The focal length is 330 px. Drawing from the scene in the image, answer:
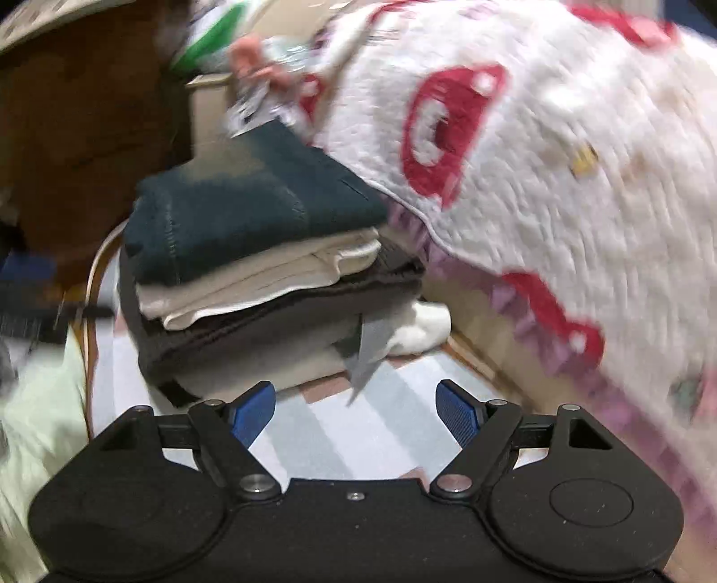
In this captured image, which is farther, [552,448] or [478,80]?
[478,80]

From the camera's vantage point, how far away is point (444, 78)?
39.1cm

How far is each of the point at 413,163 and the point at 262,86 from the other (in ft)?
1.23

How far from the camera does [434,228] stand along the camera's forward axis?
0.47m

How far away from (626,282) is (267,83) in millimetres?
715

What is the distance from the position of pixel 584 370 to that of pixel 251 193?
43.5 centimetres

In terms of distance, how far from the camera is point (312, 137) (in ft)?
2.05

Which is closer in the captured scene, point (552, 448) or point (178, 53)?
point (552, 448)

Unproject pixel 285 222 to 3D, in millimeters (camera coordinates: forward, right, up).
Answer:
(296, -66, 81)

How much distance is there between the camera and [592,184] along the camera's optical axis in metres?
0.28

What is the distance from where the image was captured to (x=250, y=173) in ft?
1.14

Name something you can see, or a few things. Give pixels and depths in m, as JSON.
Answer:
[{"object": "bare tabletop", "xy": [358, 430], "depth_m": 0.407}]

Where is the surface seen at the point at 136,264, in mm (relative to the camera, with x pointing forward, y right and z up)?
(252, -199, 41)

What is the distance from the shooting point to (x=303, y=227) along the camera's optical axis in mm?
304

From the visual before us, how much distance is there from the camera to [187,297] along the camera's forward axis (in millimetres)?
280

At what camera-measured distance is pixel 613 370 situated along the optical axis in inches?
12.01

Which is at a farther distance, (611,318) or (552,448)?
(611,318)

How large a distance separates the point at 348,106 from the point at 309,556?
2.182 feet
